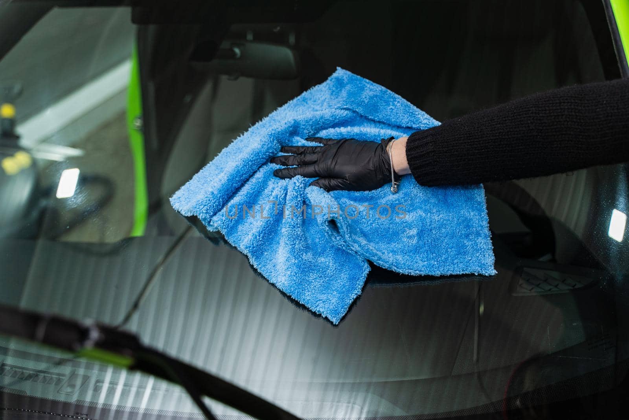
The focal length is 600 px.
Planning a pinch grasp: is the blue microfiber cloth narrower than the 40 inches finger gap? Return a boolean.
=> true
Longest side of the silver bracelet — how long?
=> 2.8 inches
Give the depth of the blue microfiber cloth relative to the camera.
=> 32.0 inches
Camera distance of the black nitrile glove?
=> 33.9 inches
